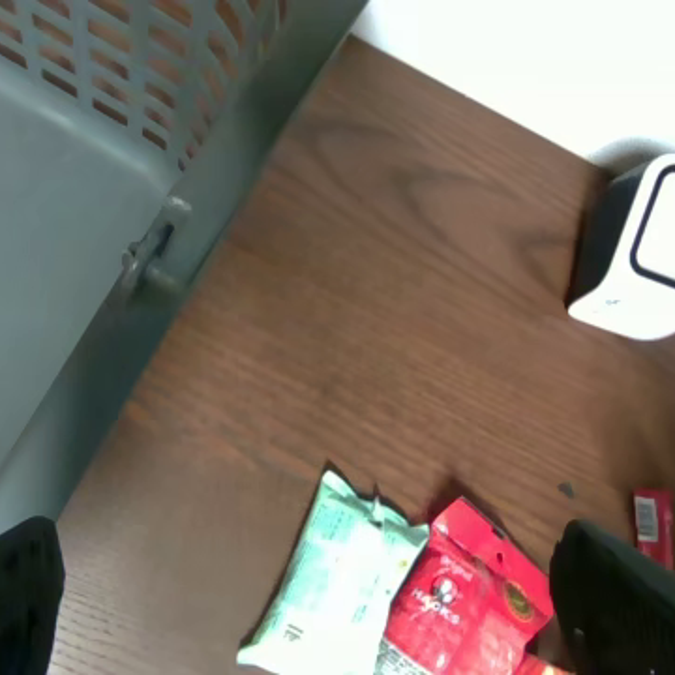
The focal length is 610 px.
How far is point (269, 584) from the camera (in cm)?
40.7
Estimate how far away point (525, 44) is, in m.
0.447
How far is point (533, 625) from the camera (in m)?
0.415
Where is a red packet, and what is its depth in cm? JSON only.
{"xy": [655, 499], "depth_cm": 48.4}
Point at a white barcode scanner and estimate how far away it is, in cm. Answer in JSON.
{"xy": [662, 216], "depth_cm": 44.3}
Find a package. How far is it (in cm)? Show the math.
Location: (359, 546)
Edges: (287, 568), (387, 616)
Size in the image = sqrt((387 - 287)^2 + (616 - 568)^2) = 111 px
Physical size: about 7.1 cm
Depth = focal length * physical size / size in the image = 610 * 7.1 / 111 = 39.0 cm
